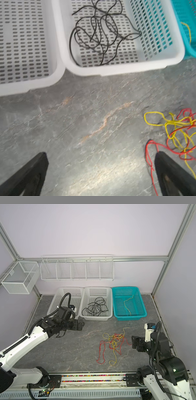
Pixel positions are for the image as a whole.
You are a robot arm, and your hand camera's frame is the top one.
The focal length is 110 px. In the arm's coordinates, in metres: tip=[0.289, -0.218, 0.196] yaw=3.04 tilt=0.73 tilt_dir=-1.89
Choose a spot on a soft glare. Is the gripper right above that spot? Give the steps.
Soft glare: pixel (101, 169)
Going straight down, the gripper lands at: (83, 138)
Gap right in the picture ≈ 0.045 m
Gap up in the picture ≈ -0.069 m
Picture right, in the arm's axes = (cos(yaw), sin(yaw)) = (cos(3.04), sin(3.04)) = (-0.995, 0.101)
Picture up, in the arm's axes = (-sin(yaw), cos(yaw)) = (-0.101, -0.995)
Move = gap right × picture right + gap up × picture up = 0.045 × (-0.995, 0.101) + (-0.069) × (-0.101, -0.995) = (-0.038, 0.073) m
New position = tip + move = (0.289, -0.218) + (-0.038, 0.073) = (0.251, -0.145) m
Length of the move = √((-0.038)² + 0.073²) = 0.082 m
Lined up (within 0.02 m)? 0.082 ≥ 0.02, so no
